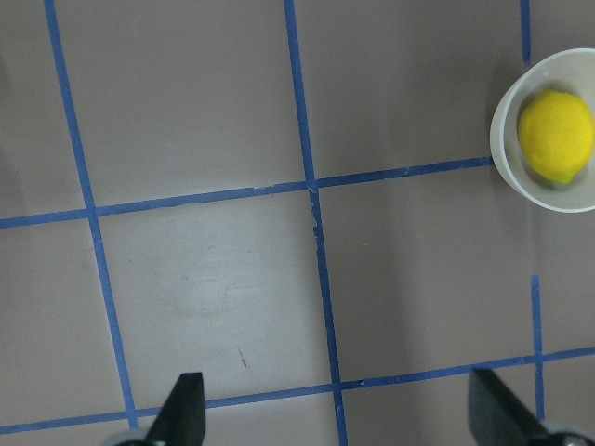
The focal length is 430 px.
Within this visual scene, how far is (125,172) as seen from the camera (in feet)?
1.502

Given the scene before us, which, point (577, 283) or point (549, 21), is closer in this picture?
point (549, 21)

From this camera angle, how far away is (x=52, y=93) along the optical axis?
44.3 centimetres

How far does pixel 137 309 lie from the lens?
481mm

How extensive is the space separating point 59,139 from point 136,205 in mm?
103

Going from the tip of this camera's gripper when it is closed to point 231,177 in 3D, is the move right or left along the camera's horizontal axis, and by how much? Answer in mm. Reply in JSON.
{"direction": "left", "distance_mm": 85}

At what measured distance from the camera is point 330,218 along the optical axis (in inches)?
18.60

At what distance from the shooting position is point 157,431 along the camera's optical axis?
0.111 meters

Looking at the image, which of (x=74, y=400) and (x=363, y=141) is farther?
(x=74, y=400)

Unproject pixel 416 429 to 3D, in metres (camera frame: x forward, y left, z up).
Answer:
(0.516, -0.139, -0.246)

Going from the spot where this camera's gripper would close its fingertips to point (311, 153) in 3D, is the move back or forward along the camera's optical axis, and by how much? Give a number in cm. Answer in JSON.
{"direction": "forward", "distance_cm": 30.1}

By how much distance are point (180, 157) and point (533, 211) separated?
0.391 metres

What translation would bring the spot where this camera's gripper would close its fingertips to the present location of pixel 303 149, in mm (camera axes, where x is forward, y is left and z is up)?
(300, 9, 138)

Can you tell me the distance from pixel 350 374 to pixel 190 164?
11.78 inches

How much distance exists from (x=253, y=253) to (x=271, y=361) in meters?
0.130

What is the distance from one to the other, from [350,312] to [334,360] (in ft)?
0.196

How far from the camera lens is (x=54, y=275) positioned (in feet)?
1.549

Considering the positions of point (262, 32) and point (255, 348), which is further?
point (255, 348)

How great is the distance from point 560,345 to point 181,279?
17.51 inches

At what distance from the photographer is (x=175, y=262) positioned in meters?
0.474

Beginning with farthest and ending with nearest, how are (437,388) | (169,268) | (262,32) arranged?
(437,388), (169,268), (262,32)

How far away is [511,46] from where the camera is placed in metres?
0.452

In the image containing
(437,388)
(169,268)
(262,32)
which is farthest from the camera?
(437,388)

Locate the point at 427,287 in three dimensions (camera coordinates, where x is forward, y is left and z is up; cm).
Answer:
(48.8, -14.4, -7.1)

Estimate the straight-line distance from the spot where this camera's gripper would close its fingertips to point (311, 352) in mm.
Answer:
348

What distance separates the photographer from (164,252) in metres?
0.472

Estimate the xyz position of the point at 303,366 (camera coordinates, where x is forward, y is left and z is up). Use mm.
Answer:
(498, -4, -164)
